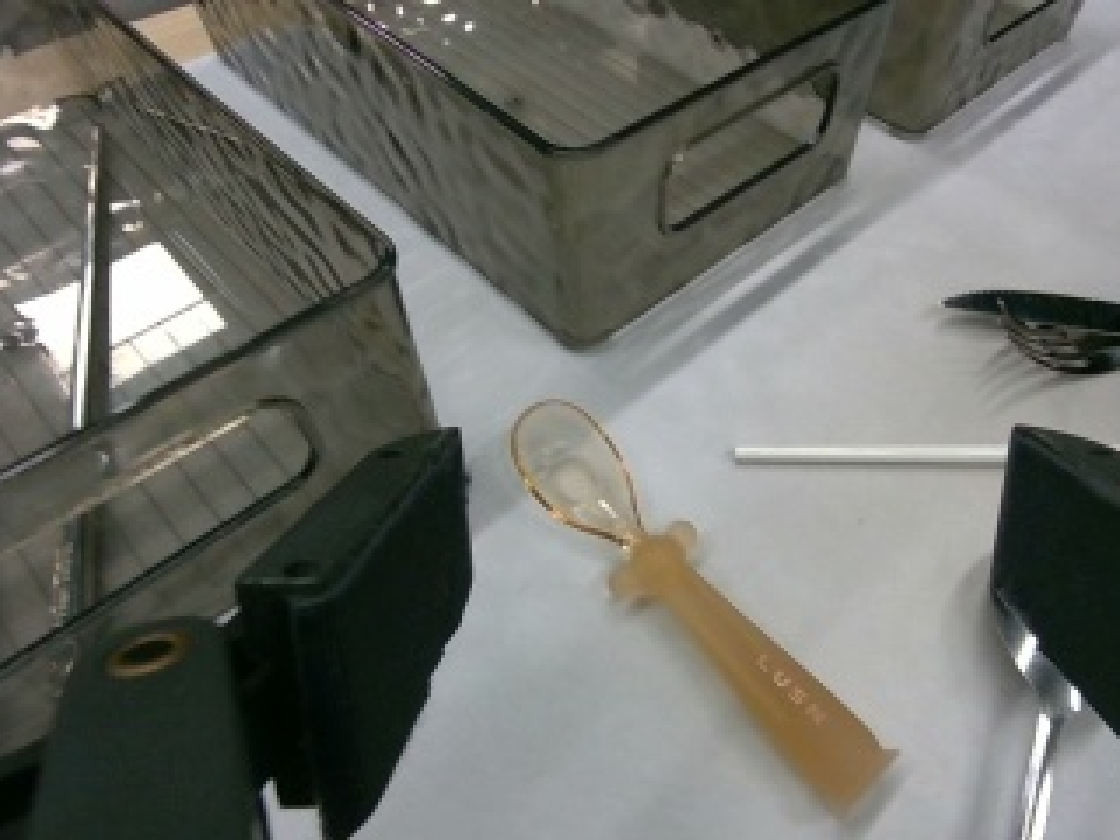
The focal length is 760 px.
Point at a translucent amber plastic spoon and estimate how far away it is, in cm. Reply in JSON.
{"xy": [565, 453], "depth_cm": 22.7}
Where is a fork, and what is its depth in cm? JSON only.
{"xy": [1076, 351], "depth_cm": 25.9}
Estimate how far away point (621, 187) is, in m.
0.205
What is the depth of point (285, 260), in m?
0.239
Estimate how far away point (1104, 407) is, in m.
0.247
